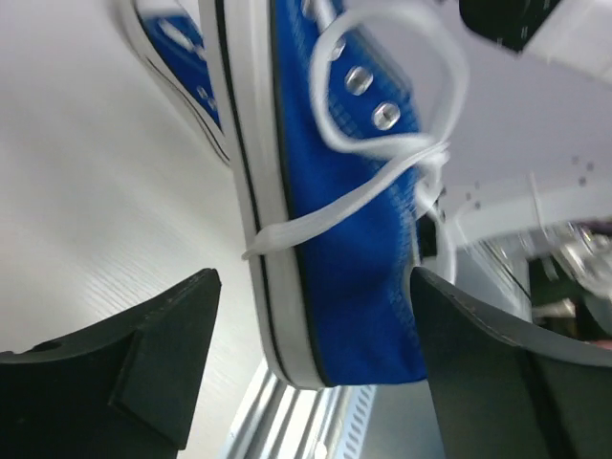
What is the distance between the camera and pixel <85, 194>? 33.8 cm, roughly.
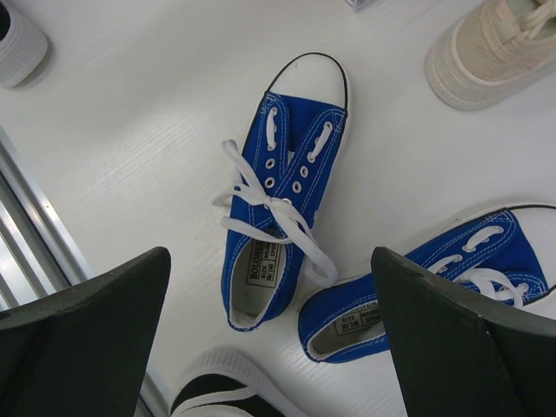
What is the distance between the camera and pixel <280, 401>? 28.0 cm, roughly.
